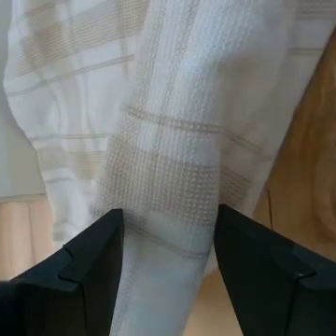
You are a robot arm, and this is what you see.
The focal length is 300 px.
Find the distance between the towel at (192, 121) and the camera.
9.1 cm.
Are the camera and pixel (202, 177) less than 5.8 cm apart? Write 1 for yes and 0 for no.
0
What is the distance between the camera and pixel (162, 39)?
9.7 cm.
Work out how far pixel (216, 229) is from the camera's viewpoint.
10.0 cm.
